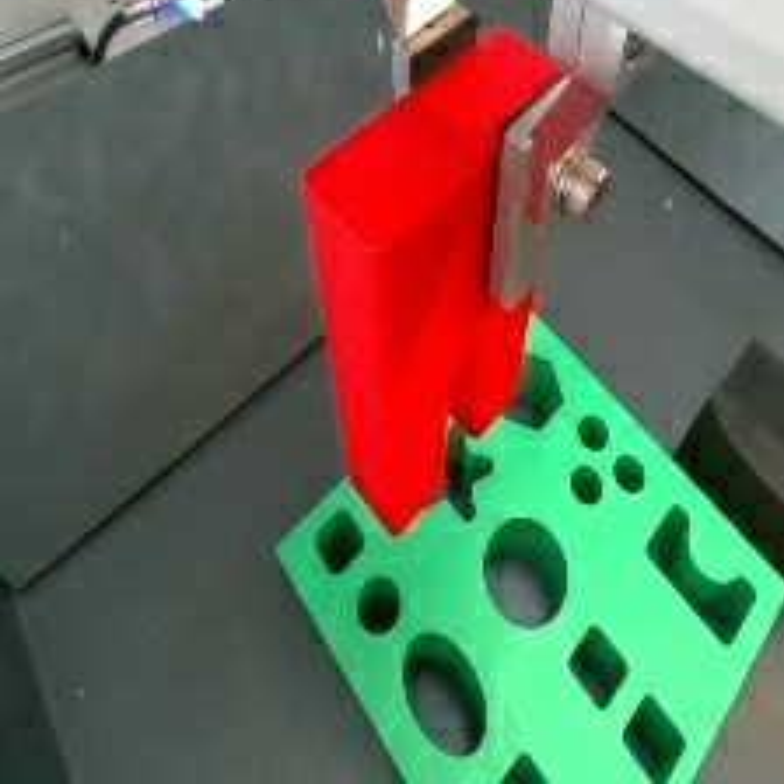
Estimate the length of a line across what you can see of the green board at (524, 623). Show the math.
Real size: about 22.8 cm
Opposite edges: (389, 748), (685, 476)
Apparent size = sqrt((685 - 389)^2 + (748 - 476)^2) = 402 px
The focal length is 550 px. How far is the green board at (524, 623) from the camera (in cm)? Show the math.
Distance = focal length * real size / apparent size = 550 * 22.8 / 402 = 31.2 cm
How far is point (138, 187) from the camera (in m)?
0.335
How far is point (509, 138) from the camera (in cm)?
11.2
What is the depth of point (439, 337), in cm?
13.7
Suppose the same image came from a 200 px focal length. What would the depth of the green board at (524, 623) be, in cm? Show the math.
Distance = focal length * real size / apparent size = 200 * 22.8 / 402 = 11.3 cm
